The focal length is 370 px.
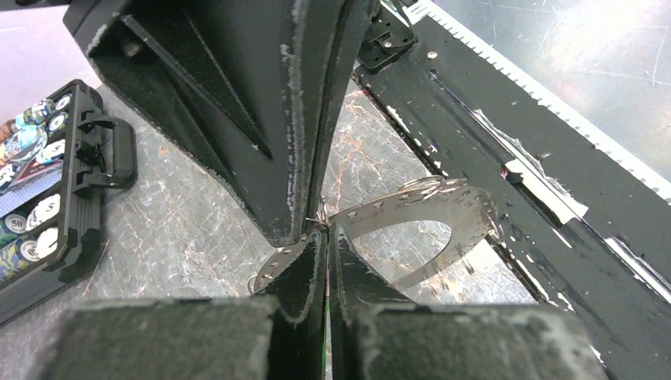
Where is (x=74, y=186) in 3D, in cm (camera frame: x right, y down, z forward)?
(-32.0, -0.4, 44.3)

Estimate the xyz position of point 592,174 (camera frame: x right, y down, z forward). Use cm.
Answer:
(21.0, -1.2, 29.7)

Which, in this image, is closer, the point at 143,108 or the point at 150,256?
the point at 143,108

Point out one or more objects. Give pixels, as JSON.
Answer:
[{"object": "keyring", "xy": [442, 204]}]

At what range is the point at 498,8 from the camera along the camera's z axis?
41.1 centimetres

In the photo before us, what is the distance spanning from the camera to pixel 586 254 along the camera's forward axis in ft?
0.903

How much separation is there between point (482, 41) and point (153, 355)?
0.445 m

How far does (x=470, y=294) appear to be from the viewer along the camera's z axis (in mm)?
292

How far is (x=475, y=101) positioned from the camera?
36.7 cm

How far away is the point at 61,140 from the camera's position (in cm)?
50.8

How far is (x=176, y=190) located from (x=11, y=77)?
43.5cm

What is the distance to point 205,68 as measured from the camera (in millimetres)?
92

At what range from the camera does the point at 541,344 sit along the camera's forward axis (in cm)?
3.1

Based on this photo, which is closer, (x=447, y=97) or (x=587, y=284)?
(x=587, y=284)

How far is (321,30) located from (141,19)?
4.3 cm

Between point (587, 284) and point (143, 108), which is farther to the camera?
point (587, 284)

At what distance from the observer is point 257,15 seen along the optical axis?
0.080m

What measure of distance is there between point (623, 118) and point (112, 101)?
27.55 inches
